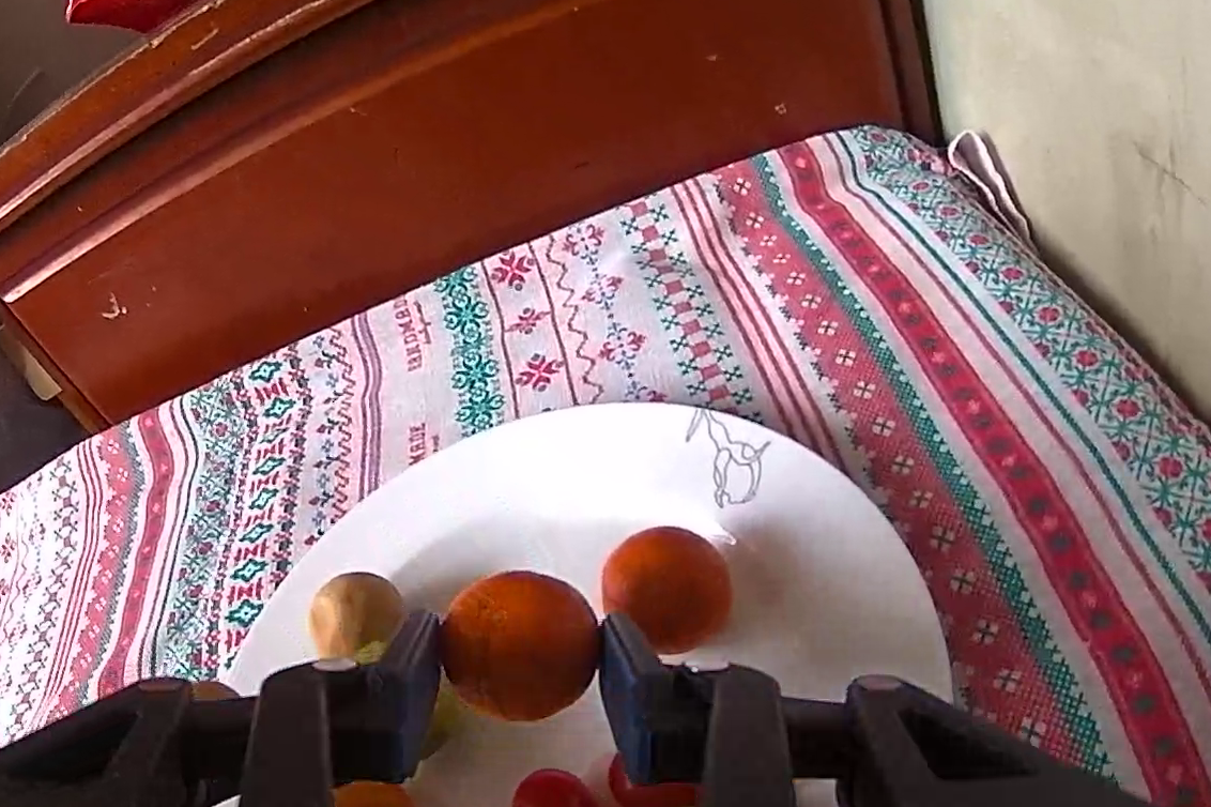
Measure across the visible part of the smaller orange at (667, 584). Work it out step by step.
Actual size ≈ 3.3 cm
Opposite edges: (617, 544), (723, 628)
Size in pixels = √((723 - 617)² + (628 - 544)²) = 135 px
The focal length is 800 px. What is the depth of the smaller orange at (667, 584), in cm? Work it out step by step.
Distance = focal length × actual size / size in pixels = 800 × 3.3 / 135 = 19.6 cm
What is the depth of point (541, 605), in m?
0.138
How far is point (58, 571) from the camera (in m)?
0.349
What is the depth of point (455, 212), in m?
0.323
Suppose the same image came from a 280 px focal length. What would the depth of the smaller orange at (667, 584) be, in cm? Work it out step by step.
Distance = focal length × actual size / size in pixels = 280 × 3.3 / 135 = 6.8 cm
